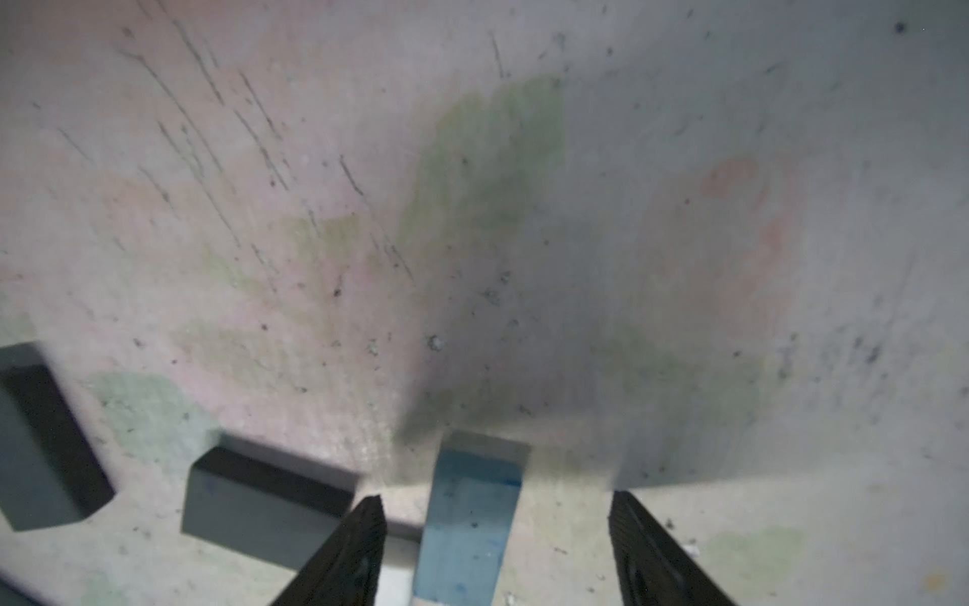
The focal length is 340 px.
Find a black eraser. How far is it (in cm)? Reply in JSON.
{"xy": [257, 508], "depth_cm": 10.0}
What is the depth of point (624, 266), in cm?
8.7
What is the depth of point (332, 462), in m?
0.104
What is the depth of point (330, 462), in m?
0.104
